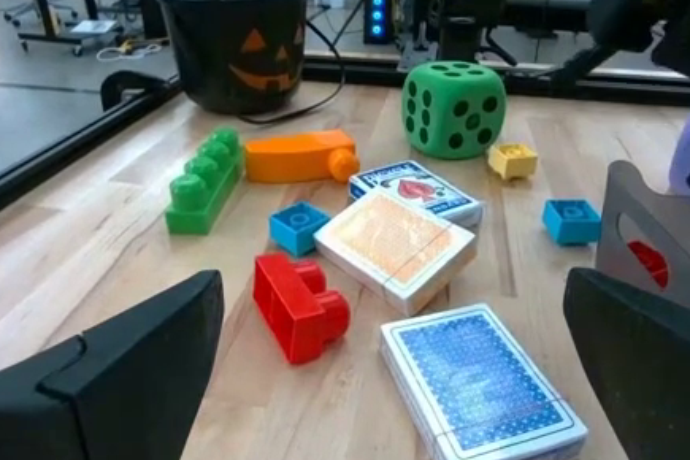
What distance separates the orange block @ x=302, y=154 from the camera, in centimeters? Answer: 46.3 centimeters from the camera.
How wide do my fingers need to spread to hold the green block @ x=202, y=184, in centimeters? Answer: It measures about 4.5 centimeters.
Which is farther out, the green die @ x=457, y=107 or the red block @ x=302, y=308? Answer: The green die lies farther out.
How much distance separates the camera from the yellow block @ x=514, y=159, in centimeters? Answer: I'd say 47.5 centimeters.
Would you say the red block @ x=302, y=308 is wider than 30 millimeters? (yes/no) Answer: Yes
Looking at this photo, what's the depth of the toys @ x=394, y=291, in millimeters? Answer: 315 millimeters from the camera.
